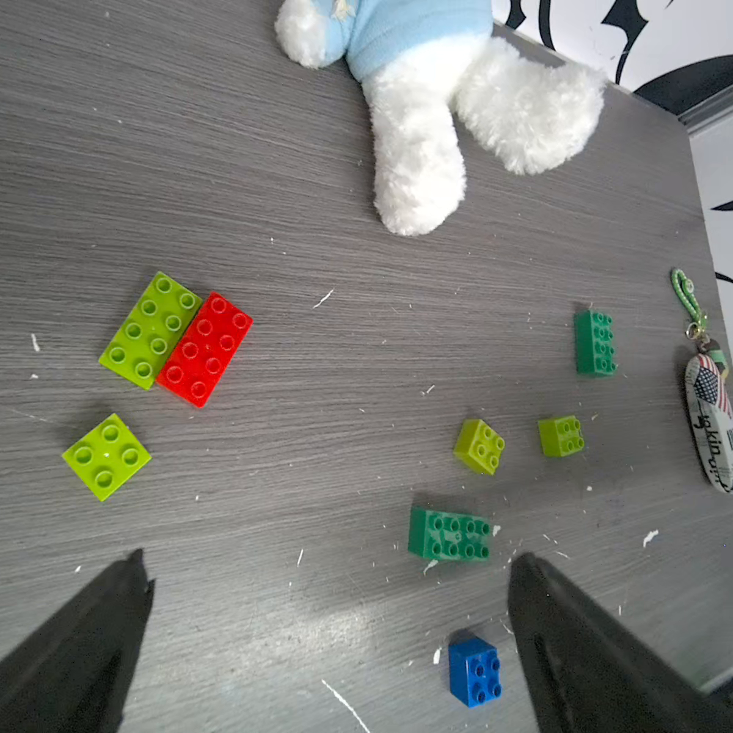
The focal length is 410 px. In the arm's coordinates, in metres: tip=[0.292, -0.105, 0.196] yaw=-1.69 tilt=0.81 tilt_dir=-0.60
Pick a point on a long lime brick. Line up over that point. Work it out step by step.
Long lime brick: pixel (150, 329)
Where the gripper would land: (194, 503)
Error right in the picture ≈ -0.035 m
Error up in the picture ≈ 0.097 m
Picture right, in the arm's axes = (cos(yaw), sin(yaw)) = (cos(-1.69), sin(-1.69)) = (-0.119, -0.993)
Picture up, in the arm's axes = (-sin(yaw), cos(yaw)) = (0.993, -0.119)
Move = error right * picture right + error up * picture up = -0.035 * (-0.119, -0.993) + 0.097 * (0.993, -0.119) = (0.100, 0.023) m
New position = tip + move = (0.292, -0.105) + (0.100, 0.023) = (0.392, -0.082) m
Length of the move = sqrt(0.100^2 + 0.023^2) = 0.103 m
Lined up to begin with (within 0.02 m)? 0.103 >= 0.02, so no
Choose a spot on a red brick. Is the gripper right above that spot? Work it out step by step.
Red brick: pixel (204, 349)
Where the gripper would land: (194, 503)
Error right in the picture ≈ -0.003 m
Error up in the picture ≈ 0.086 m
Picture right, in the arm's axes = (cos(yaw), sin(yaw)) = (cos(-1.69), sin(-1.69)) = (-0.119, -0.993)
Picture up, in the arm's axes = (-sin(yaw), cos(yaw)) = (0.993, -0.119)
Move = error right * picture right + error up * picture up = -0.003 * (-0.119, -0.993) + 0.086 * (0.993, -0.119) = (0.086, -0.007) m
New position = tip + move = (0.292, -0.105) + (0.086, -0.007) = (0.378, -0.112) m
Length of the move = sqrt(0.086^2 + (-0.007)^2) = 0.086 m
Lined up (within 0.02 m)? 0.086 >= 0.02, so no
